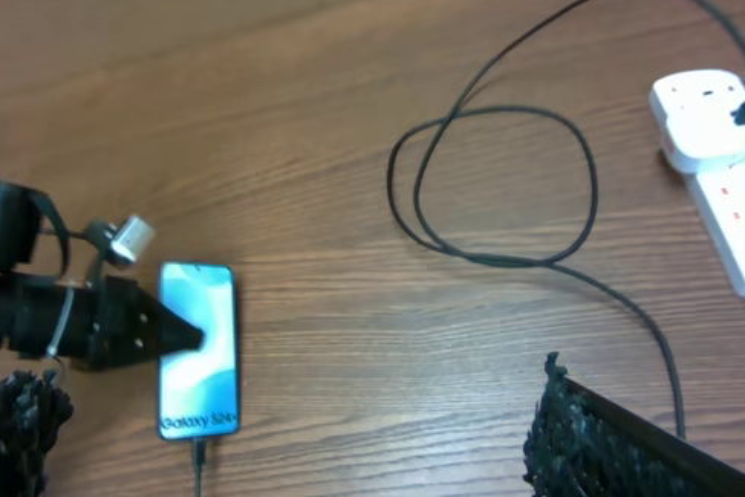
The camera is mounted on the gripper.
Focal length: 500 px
| the phone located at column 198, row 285 side relative to gripper (left/right) | left |
| jaw tips to the phone forward along the gripper's axis | 13.9 in |
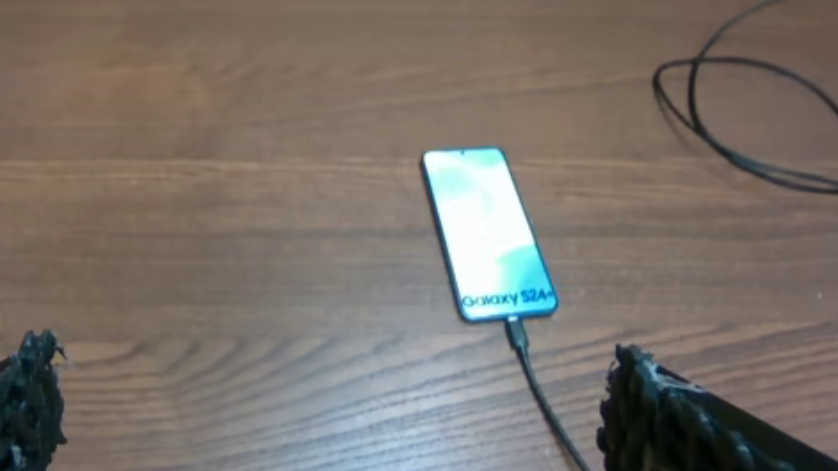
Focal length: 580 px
| the phone side relative to gripper (left/right) | right |
| jaw tips to the phone forward along the gripper's axis | 12.1 in |
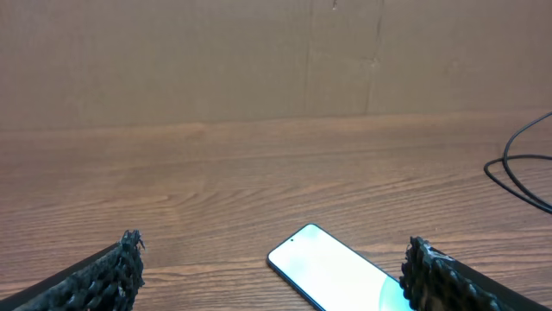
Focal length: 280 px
| the phone side relative to gripper (left/right) | right |
| jaw tips to the phone forward along the gripper's axis | 4.6 in |
